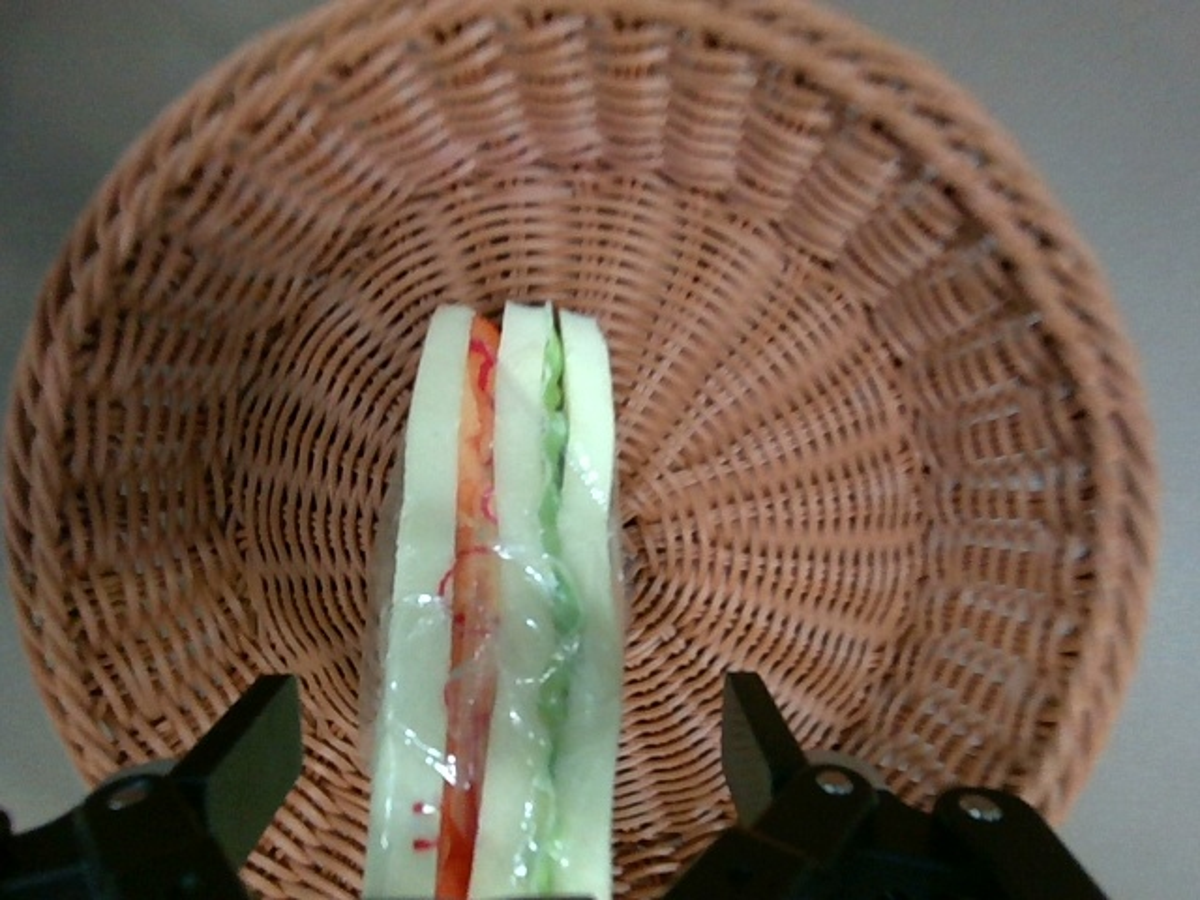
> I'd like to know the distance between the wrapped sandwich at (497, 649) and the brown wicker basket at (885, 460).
5.3 inches
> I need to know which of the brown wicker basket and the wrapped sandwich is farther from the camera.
the brown wicker basket
